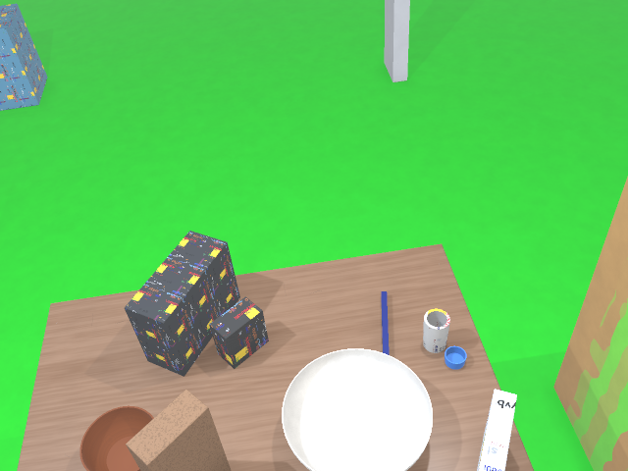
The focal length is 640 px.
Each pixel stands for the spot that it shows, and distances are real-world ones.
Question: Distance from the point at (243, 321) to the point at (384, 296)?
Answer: 26.9 centimetres

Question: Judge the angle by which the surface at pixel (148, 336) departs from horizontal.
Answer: 90°

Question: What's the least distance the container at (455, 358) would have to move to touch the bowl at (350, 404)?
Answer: 8.8 centimetres

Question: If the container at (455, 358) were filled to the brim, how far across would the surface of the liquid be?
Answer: 3.2 centimetres

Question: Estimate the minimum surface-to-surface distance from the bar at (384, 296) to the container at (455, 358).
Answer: 9.1 centimetres

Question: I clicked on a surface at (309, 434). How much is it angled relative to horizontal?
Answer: 32°

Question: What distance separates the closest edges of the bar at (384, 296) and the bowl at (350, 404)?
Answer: 2.7 centimetres

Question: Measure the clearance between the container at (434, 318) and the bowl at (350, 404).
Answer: 7.9 centimetres

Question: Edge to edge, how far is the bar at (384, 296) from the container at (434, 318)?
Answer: 5.8 centimetres

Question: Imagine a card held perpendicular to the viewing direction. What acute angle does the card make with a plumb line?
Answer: 45°

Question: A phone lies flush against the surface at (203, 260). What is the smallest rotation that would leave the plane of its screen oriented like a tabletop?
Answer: 1°

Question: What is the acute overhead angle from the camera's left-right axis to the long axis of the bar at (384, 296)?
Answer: 87°

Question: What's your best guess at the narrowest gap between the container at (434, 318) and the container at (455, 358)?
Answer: 0.9 centimetres

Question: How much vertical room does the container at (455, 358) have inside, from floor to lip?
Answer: 1.6 centimetres

